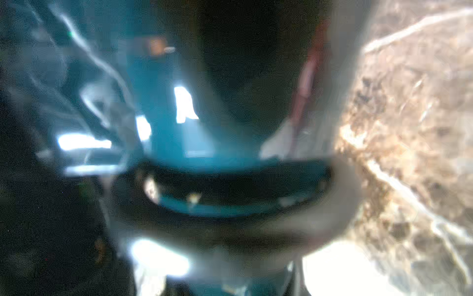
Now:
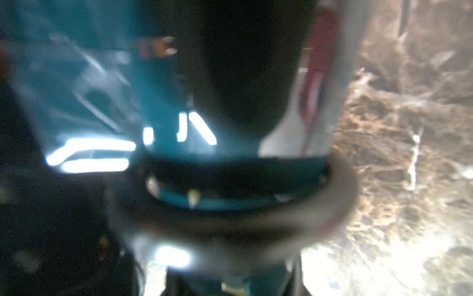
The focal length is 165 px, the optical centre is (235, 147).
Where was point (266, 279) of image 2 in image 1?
on the gripper
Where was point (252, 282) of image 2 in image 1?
on the gripper
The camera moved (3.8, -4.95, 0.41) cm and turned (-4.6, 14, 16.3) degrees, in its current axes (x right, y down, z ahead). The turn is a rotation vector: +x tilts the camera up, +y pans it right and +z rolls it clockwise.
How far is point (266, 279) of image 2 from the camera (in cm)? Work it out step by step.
Same point in image 1: it moves with the camera, so can't triangulate
Depth ≈ 6.4 cm
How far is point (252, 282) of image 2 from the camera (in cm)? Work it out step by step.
Same point in image 1: it moves with the camera, so can't triangulate
Depth ≈ 6.7 cm
